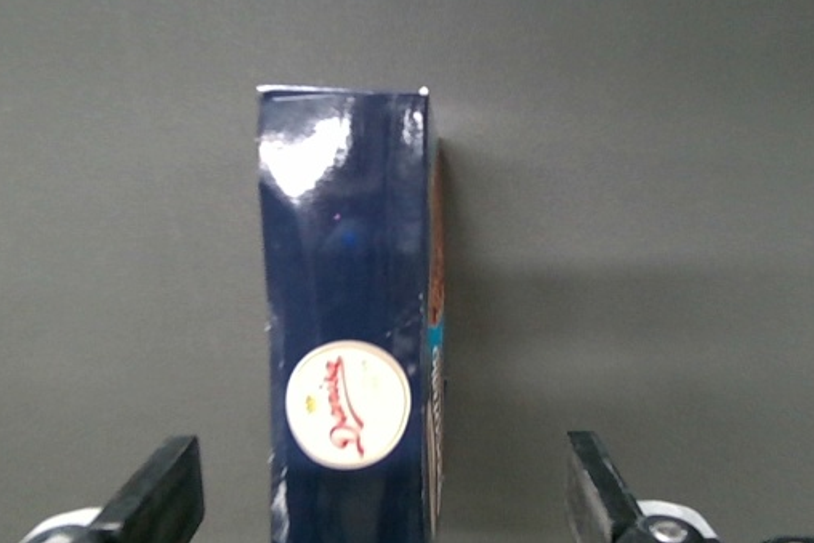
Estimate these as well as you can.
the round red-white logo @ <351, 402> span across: 3.0 cm
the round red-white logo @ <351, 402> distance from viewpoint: 15.1 cm
